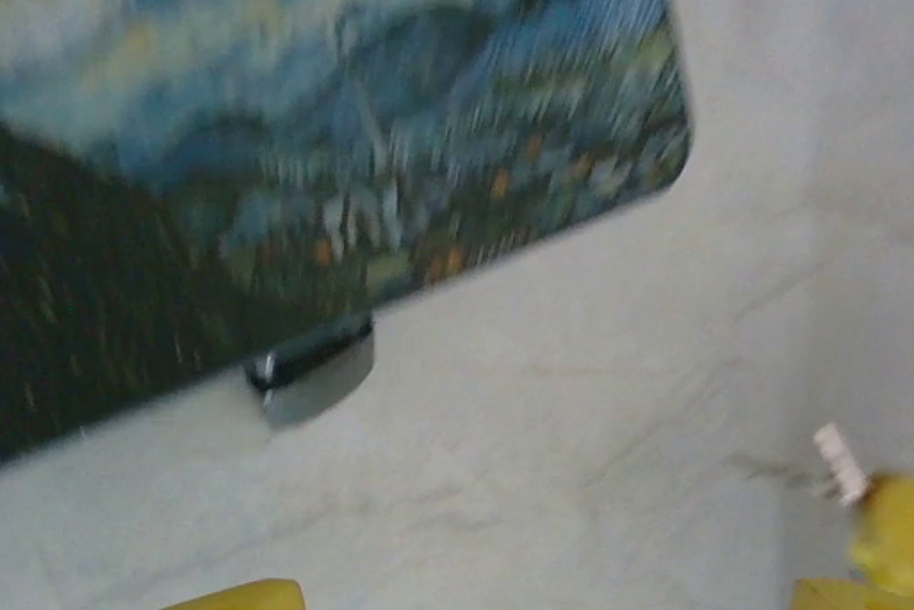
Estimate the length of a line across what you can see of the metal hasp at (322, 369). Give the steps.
True span ≈ 3.0 cm
Edges: (261, 399), (373, 345)
Apparent span = sqrt((373 - 261)^2 + (399 - 345)^2) = 124 px
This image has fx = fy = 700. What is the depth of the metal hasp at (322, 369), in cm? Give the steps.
Distance from the camera = focal length * true span / apparent span = 700 * 3.0 / 124 = 16.9 cm
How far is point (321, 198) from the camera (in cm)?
11.2
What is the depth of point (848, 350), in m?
0.33
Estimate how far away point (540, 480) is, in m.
0.24
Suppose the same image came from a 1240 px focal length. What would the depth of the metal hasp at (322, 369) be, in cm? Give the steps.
Distance from the camera = focal length * true span / apparent span = 1240 * 3.0 / 124 = 30.0 cm
